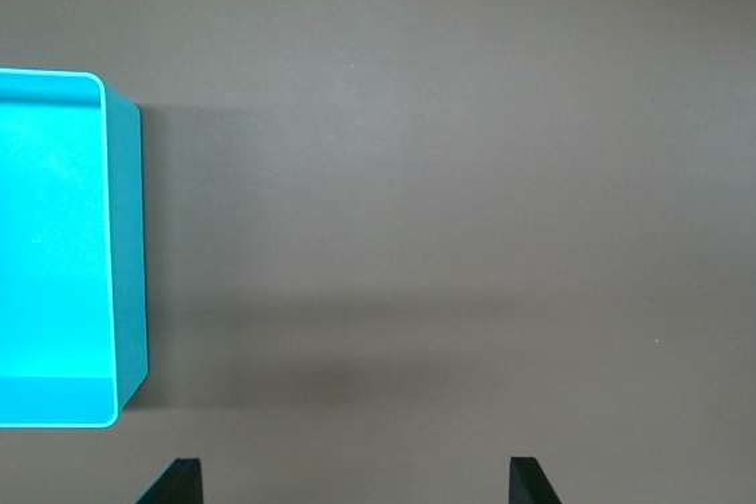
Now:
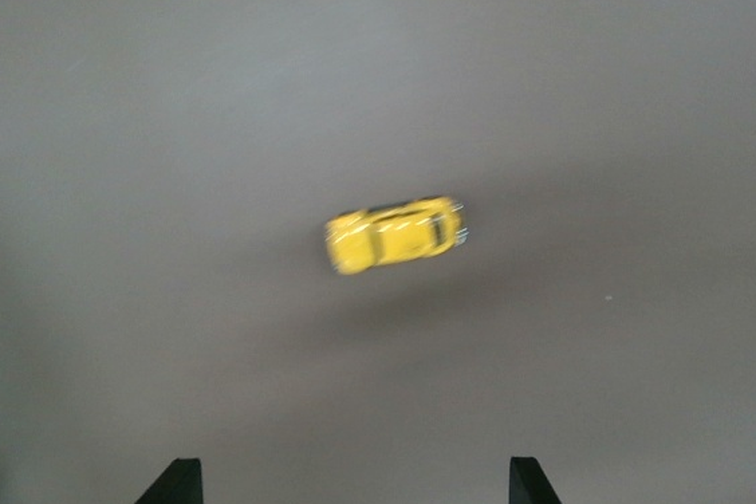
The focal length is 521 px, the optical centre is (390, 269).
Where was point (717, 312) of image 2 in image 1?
[726, 368]
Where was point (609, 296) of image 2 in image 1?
[655, 334]
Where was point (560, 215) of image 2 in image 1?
[638, 263]
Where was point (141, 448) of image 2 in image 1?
[277, 355]
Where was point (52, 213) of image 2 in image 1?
[288, 156]
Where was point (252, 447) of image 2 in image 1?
[362, 378]
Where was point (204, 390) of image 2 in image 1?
[343, 322]
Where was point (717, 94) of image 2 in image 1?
out of view
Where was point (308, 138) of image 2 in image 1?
[486, 158]
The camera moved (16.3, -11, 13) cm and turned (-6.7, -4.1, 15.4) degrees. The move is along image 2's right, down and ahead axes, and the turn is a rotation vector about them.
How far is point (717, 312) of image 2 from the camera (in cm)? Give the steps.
Same point in image 1: (726, 368)
Lens distortion: small
Corrected for the turn = (726, 368) rotated by (6.7, 4.1, -15.4) degrees = (786, 209)
Parallax in y = 209 - 312 = -103 px
Pixels from centre = 209 - 269 = -60 px
Depth = (focal length * move down - pixels from centre * move ahead) / parallax = (521 * (-11) - (-60) * 13) / (-103) = (-5731 - (-780)) / (-103) = -4951 / (-103) = 48.1 cm
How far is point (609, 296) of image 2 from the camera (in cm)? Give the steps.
Same point in image 1: (655, 334)
Lens distortion: small
Corrected for the turn = (655, 334) rotated by (6.7, 4.1, -15.4) degrees = (703, 194)
Parallax in y = 194 - 296 = -102 px
Pixels from centre = 194 - 269 = -75 px
Depth = (focal length * move down - pixels from centre * move ahead) / parallax = (521 * (-11) - (-75) * 13) / (-102) = (-5731 - (-975)) / (-102) = -4756 / (-102) = 46.6 cm
